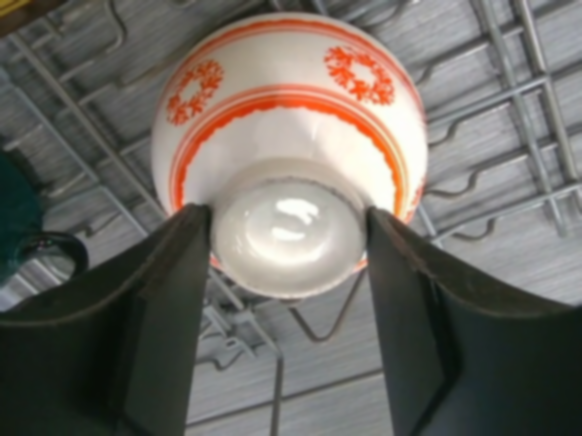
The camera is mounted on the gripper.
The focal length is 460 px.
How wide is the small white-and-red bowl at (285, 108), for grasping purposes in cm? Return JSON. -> {"result_cm": 8.6}
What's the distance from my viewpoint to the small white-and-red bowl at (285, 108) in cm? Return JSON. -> {"result_cm": 13.8}
